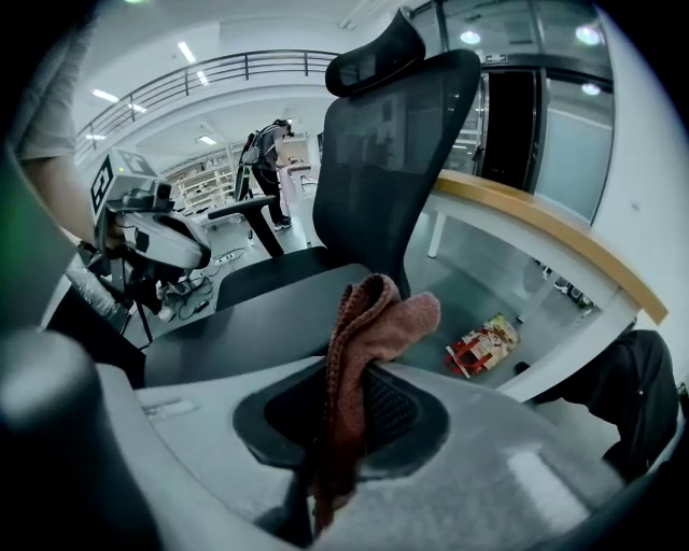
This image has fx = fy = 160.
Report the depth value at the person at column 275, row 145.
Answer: 1358 millimetres
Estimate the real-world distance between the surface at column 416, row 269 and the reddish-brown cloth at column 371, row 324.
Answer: 1290 millimetres
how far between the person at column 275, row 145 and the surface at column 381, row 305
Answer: 2051 millimetres
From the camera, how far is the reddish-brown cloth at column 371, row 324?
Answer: 91 millimetres
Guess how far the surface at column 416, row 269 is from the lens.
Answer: 1254 millimetres
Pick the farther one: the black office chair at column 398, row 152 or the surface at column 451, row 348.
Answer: the surface at column 451, row 348
